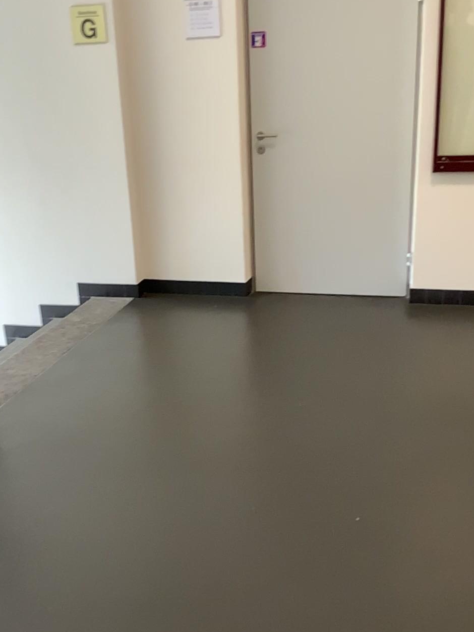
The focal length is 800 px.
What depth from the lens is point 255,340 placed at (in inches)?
173

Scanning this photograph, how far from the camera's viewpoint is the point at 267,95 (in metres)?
4.90

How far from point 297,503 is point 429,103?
8.73 feet

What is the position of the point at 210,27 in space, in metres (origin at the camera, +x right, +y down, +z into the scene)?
(-0.16, -1.69, 4.72)

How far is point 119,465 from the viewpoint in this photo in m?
3.16

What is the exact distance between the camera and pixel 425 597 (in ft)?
7.63

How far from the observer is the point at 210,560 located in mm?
2536

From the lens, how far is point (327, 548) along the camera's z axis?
2.58 meters

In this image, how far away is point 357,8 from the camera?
15.1 ft

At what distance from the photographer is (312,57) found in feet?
15.6

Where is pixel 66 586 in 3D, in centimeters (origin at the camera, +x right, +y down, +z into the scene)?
(-52, 83, 242)

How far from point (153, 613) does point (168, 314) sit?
2.75 m

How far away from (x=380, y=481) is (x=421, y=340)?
148 centimetres

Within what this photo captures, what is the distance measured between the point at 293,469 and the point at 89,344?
178cm

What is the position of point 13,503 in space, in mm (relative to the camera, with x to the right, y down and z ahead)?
(-819, 688, 2898)

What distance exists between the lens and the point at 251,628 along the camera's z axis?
223cm
